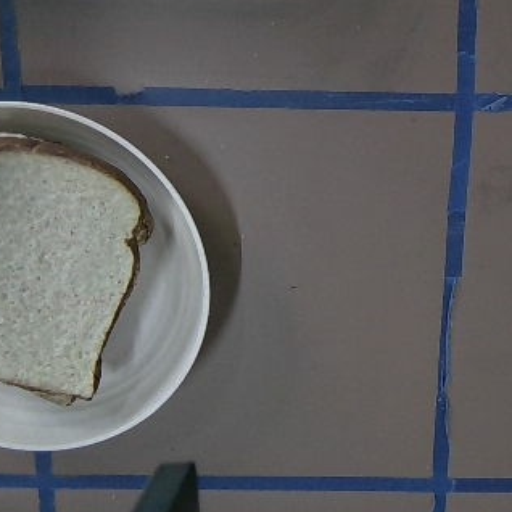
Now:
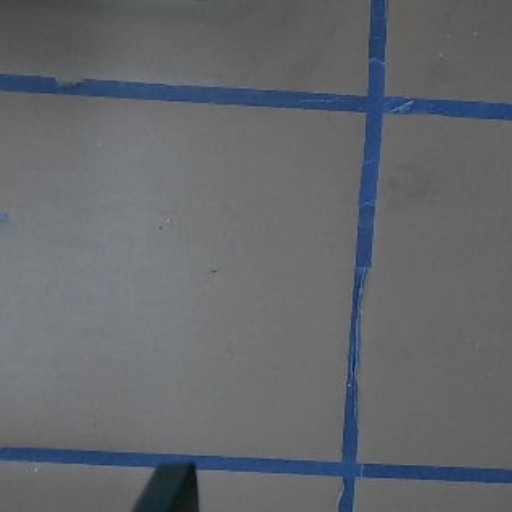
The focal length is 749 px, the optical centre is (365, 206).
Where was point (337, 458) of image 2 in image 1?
[427, 473]
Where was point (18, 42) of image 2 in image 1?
[72, 50]
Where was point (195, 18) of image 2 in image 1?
[265, 15]
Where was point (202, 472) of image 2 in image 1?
[286, 493]
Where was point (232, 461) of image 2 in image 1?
[318, 480]
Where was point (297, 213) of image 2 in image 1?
[381, 223]
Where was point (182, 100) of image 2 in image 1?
[254, 106]
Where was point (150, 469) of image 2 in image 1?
[232, 492]
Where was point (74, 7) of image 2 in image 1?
[132, 8]
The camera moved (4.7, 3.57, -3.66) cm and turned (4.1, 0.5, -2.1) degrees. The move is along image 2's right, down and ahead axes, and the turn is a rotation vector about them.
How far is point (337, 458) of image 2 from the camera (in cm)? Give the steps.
Match in image 1: (427, 473)
Lens distortion: small
Corrected for the turn = (427, 473) rotated by (-4.1, -0.5, 2.1) degrees = (411, 537)
Shift in y = 537 - 458 = 79 px
Pixels from centre = 537 - 206 = 331 px
Depth = (focal length * move down - pixels from centre * move ahead) / shift = (749 * 3.57 - 331 * (-3.66)) / 79 = (2673.93 - (-1211.46)) / 79 = 3885.39 / 79 = 49.2 cm
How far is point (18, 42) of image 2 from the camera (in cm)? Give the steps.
Match in image 1: (72, 50)
Lens distortion: small
Corrected for the turn = (72, 50) rotated by (-4.1, -0.5, 2.1) degrees = (73, 94)
Shift in x = 73 - 18 = 55 px
Pixels from centre = 73 - 365 = -292 px
Depth = (focal length * move right - pixels from centre * move ahead) / shift = (749 * 4.7 - (-292) * (-3.66)) / 55 = (3520.3 - 1068.72) / 55 = 2451.58 / 55 = 44.6 cm
